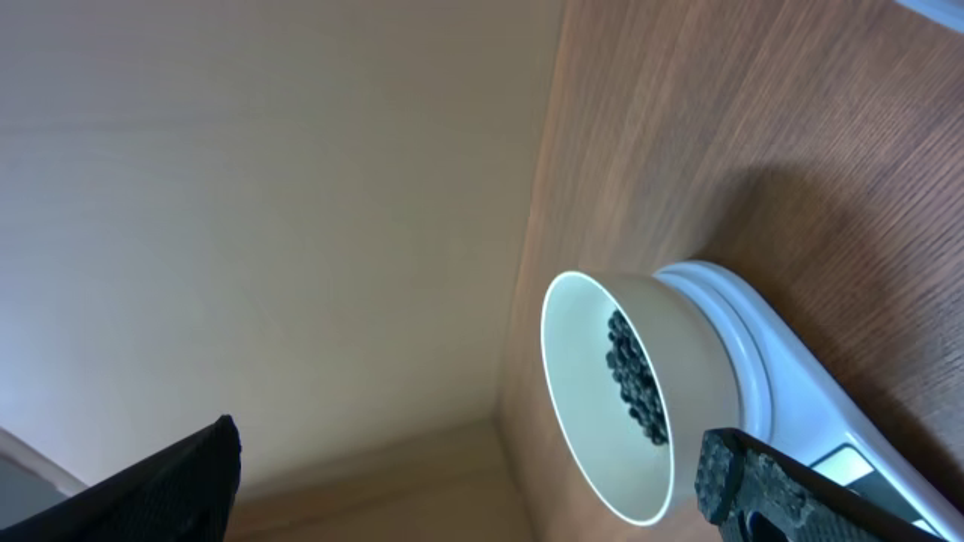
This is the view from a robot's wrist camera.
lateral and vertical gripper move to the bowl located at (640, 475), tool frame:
Right by 117 mm and down by 209 mm.
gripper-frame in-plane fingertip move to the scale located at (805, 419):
Right by 178 mm and down by 112 mm.
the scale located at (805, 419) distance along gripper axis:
136 mm.
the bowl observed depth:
350 mm.
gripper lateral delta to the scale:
Right by 178 mm.
